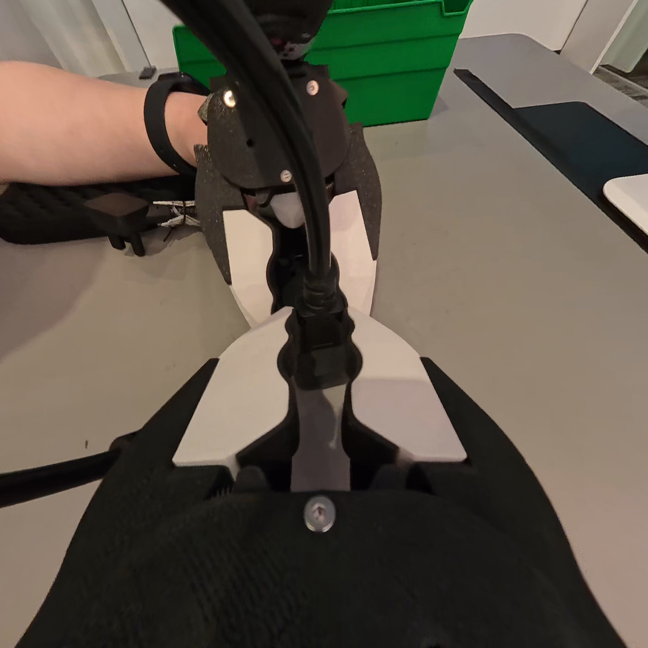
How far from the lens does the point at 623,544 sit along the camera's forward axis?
0.13m

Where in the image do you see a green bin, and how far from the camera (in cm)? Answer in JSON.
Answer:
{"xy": [385, 70], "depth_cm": 28.8}

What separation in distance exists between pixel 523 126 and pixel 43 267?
20.76 inches

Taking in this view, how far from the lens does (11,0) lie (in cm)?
155.8

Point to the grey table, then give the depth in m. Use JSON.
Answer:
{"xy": [491, 280], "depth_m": 0.211}

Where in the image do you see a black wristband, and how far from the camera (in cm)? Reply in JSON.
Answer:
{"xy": [159, 123], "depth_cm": 20.4}

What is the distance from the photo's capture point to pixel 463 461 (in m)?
0.06

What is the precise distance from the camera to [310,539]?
0.154 ft

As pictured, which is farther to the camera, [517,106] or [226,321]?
[517,106]

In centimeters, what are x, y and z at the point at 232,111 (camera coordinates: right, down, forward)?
(-4.5, -10.5, 13.4)

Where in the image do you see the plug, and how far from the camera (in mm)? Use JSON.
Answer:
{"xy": [318, 351], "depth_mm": 140}

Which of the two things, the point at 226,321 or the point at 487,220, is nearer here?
the point at 226,321

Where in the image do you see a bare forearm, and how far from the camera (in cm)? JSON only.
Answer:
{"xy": [80, 123], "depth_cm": 22.3}

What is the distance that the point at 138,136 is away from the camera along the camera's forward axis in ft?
0.73

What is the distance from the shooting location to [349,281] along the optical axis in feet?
0.53

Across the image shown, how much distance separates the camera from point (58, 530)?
0.454 ft

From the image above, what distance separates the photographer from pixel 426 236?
0.24 meters

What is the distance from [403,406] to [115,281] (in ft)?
0.82

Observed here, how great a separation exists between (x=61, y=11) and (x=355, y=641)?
288.1 centimetres

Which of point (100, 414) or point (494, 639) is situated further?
point (100, 414)

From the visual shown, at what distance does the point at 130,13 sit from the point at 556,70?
2726mm

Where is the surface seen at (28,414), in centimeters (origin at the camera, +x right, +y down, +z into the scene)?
(-18.4, 5.7, 16.9)
